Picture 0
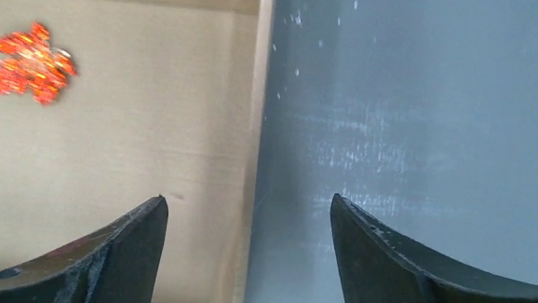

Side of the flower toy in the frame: left.
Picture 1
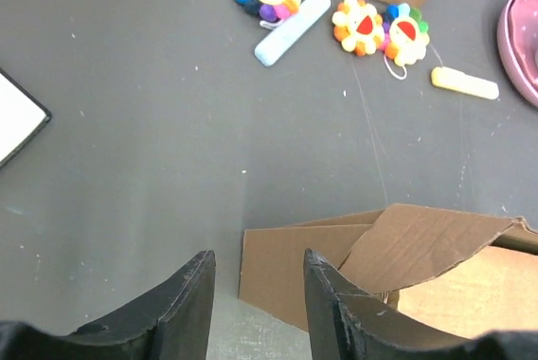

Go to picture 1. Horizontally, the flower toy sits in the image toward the right.
